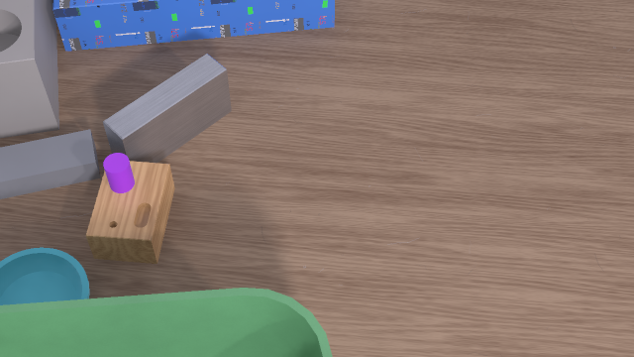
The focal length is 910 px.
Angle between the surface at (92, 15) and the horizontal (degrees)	90 degrees
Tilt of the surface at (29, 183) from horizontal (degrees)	90 degrees
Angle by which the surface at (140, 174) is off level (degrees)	1 degree
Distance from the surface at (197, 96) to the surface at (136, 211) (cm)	10 cm
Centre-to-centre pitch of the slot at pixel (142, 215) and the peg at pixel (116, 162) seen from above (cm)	3 cm
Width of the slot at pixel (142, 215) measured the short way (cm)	1 cm
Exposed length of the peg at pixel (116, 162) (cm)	2 cm
